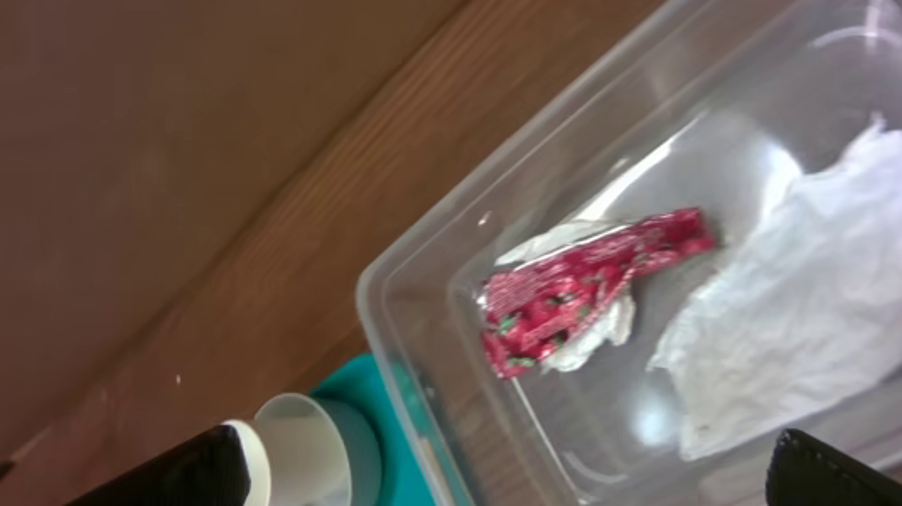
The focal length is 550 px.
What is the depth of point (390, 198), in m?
0.44
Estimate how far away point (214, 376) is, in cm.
54.8
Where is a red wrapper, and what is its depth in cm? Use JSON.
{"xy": [548, 299], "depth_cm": 30.8}
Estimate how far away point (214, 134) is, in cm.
41.6
